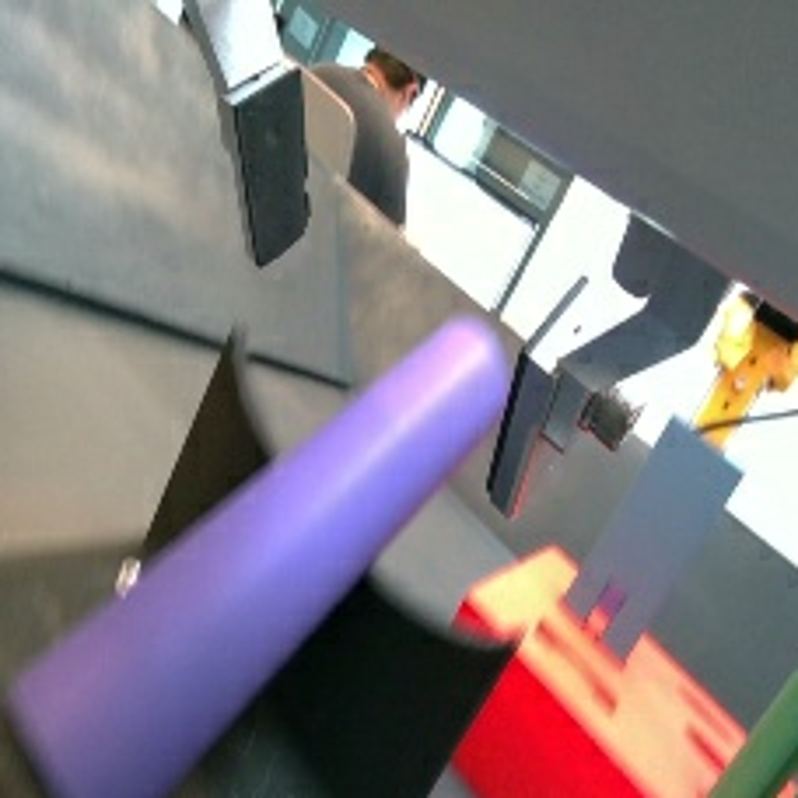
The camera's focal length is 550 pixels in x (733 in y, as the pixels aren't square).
Along whichever side is longest, how long is the purple peg at pixel (113, 715)? Use inches. Return JSON.
=> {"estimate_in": 5.9}
